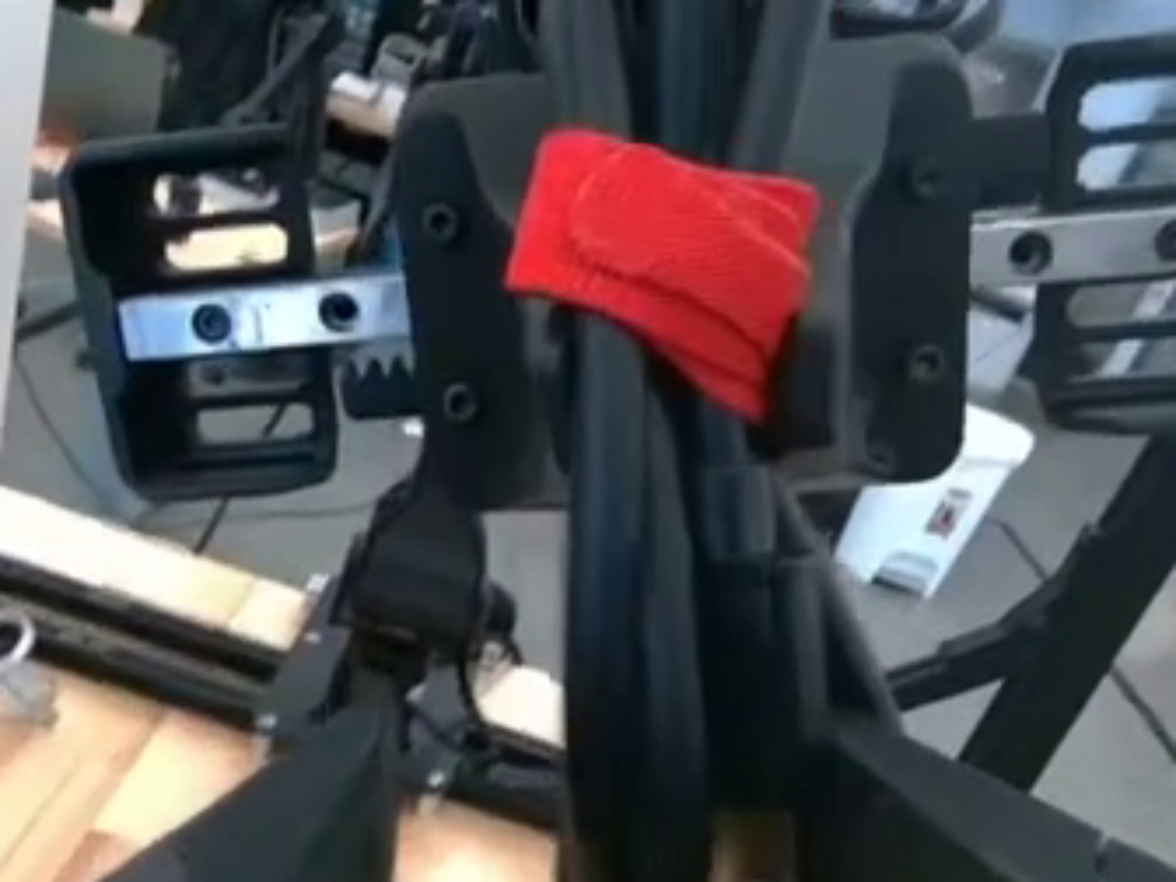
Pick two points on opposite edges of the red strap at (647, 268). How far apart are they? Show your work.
Actual span: about 2.5 cm
Edge pixels: (519, 237), (801, 307)
Span in the image = sqrt((801 - 519)^2 + (307 - 237)^2) = 291 px
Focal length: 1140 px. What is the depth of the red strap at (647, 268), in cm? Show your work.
Distance from the camera = focal length * actual span / span in the image = 1140 * 2.5 / 291 = 9.8 cm
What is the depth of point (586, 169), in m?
0.10
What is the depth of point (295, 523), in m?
2.90
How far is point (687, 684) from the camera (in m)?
0.10
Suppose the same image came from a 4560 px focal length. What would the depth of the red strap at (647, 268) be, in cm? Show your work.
Distance from the camera = focal length * actual span / span in the image = 4560 * 2.5 / 291 = 39.2 cm
